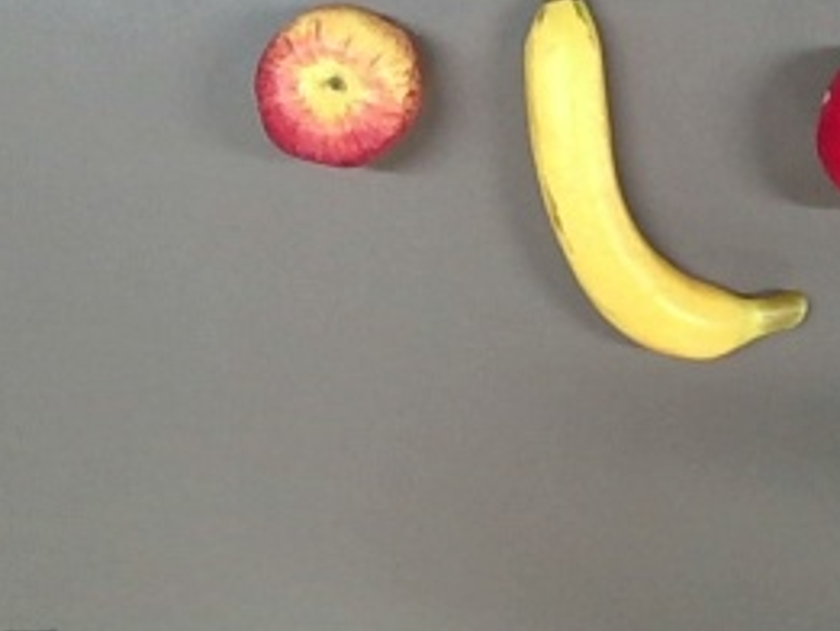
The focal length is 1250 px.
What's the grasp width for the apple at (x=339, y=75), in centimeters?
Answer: It's about 7.0 cm across.
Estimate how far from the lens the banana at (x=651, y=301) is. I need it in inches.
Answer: 22.4 in from the camera.
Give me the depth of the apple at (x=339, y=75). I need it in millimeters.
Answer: Looks like 529 mm.
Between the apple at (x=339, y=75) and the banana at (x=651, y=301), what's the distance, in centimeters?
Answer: approx 17.3 cm
